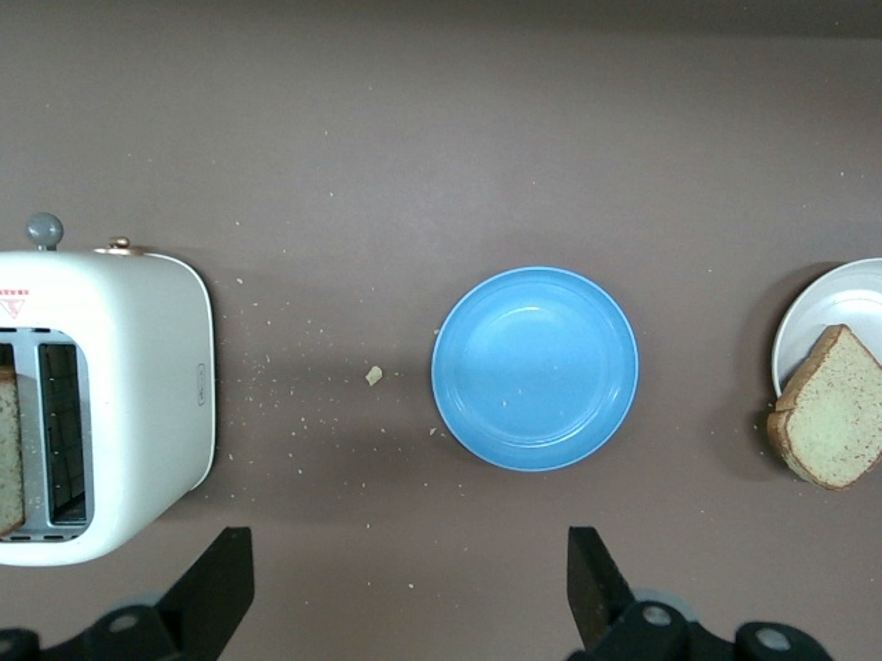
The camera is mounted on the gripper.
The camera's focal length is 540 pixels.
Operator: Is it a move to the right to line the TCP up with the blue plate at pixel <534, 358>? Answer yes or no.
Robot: Yes.
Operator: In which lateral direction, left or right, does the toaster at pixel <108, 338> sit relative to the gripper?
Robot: Left.
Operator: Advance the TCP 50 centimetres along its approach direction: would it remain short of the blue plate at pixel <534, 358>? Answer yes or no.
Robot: No.
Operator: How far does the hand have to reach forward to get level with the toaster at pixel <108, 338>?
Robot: 19.6 centimetres.
